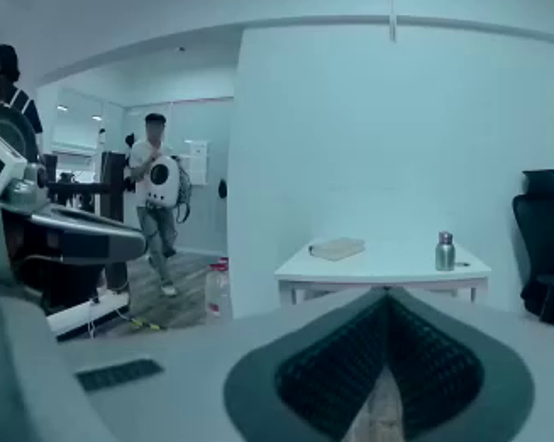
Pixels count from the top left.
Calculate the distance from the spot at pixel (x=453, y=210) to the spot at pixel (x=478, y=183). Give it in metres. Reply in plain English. The distance is about 0.24 m.
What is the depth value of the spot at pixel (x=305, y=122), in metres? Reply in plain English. It's about 1.53 m away.
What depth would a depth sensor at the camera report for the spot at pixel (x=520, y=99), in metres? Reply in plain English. Looks like 0.98 m.
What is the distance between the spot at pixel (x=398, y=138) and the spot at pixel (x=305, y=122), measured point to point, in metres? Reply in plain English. Somewhere around 0.59 m.
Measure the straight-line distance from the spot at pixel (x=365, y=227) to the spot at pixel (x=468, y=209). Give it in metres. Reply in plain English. Around 0.65 m.
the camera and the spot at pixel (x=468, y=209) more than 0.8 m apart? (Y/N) Y
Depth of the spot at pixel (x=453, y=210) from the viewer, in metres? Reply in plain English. I'd estimate 1.27 m.
